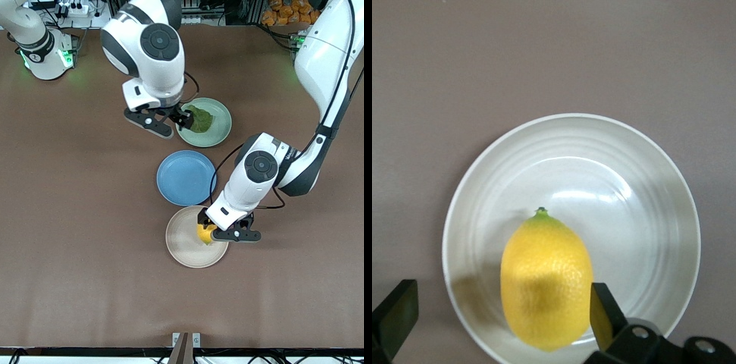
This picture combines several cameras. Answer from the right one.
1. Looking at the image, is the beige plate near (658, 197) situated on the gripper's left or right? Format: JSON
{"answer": "right"}
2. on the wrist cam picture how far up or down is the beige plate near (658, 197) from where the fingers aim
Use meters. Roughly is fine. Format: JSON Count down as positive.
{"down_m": -0.05}
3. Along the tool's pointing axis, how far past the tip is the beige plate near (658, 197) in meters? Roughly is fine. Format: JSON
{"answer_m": 0.08}
